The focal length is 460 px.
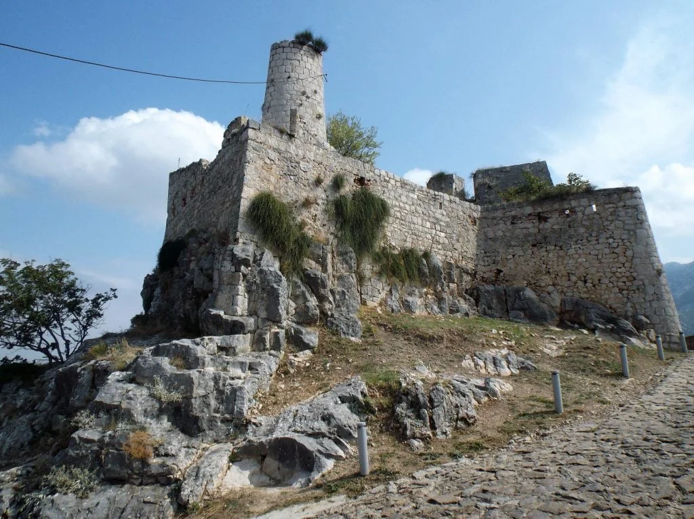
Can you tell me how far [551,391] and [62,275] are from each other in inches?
602

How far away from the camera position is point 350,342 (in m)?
11.0

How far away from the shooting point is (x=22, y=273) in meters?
14.9

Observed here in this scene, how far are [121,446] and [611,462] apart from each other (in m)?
7.18

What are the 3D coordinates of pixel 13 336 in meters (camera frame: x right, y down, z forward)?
(-10.62, 2.46, 14.69)

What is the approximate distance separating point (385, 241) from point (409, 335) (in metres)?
3.90

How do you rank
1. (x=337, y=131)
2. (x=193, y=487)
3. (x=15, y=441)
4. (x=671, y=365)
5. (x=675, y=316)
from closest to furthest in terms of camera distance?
(x=193, y=487) → (x=15, y=441) → (x=671, y=365) → (x=675, y=316) → (x=337, y=131)

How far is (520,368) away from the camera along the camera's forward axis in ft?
36.5

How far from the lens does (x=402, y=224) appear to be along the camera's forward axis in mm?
15523

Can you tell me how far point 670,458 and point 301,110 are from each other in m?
13.4

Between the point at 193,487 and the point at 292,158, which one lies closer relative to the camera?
the point at 193,487

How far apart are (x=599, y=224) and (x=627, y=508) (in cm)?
1391

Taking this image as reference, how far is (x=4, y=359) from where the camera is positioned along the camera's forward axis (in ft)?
46.0

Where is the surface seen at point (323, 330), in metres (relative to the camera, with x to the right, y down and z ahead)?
(-0.57, 1.74, 11.27)

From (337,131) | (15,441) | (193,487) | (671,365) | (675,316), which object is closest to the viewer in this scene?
(193,487)

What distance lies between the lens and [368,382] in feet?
29.2

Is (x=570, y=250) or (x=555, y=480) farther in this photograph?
(x=570, y=250)

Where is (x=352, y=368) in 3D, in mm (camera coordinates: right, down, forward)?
(108, 2315, 9797)

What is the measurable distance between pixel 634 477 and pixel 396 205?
1113 centimetres

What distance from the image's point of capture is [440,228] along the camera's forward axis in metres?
16.7

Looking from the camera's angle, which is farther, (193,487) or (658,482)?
(193,487)

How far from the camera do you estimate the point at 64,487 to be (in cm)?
697

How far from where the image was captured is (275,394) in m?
9.04
